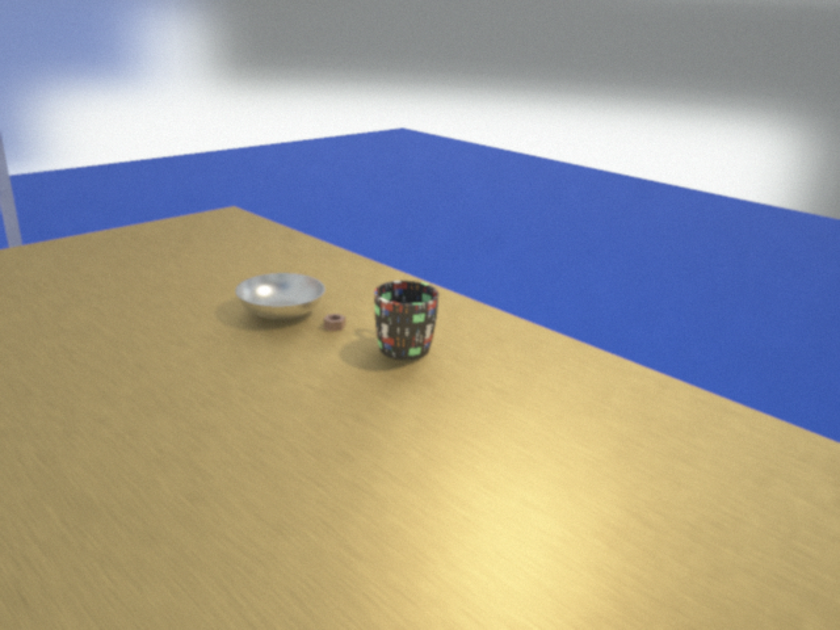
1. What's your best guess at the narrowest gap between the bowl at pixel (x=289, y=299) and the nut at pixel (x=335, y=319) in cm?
2.6 centimeters
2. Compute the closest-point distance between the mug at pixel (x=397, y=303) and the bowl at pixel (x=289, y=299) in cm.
9.8 centimeters
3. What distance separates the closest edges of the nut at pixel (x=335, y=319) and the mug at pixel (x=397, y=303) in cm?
5.5 centimeters
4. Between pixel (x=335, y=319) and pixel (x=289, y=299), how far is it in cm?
12.4 centimeters
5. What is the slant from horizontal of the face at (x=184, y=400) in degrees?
0 deg
